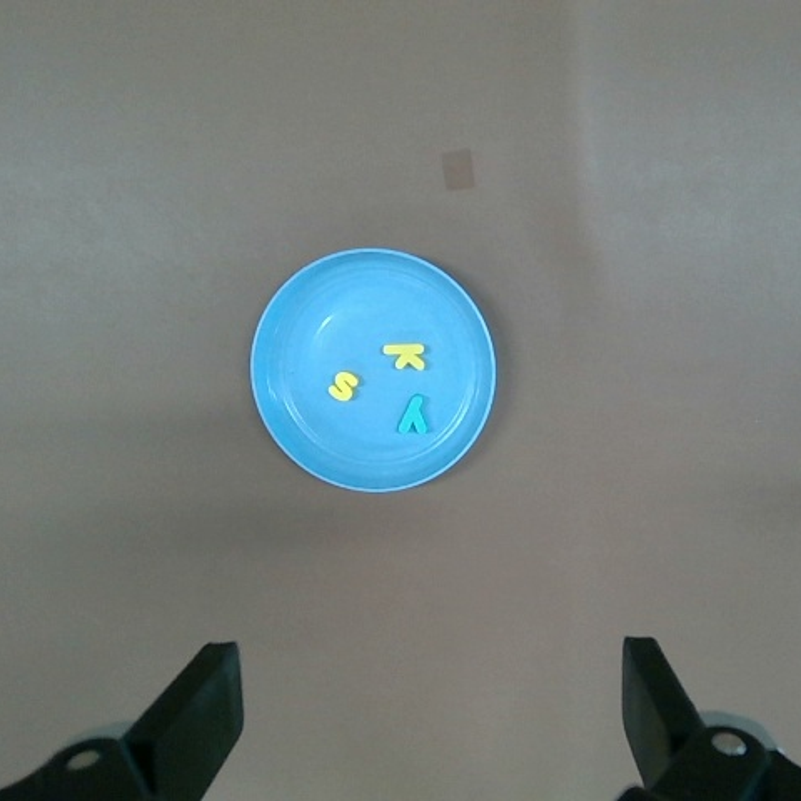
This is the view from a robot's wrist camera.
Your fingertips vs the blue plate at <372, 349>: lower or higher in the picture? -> lower
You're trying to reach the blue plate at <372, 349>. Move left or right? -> left
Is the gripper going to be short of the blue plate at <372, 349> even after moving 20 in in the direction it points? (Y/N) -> N
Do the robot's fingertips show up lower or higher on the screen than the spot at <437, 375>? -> lower
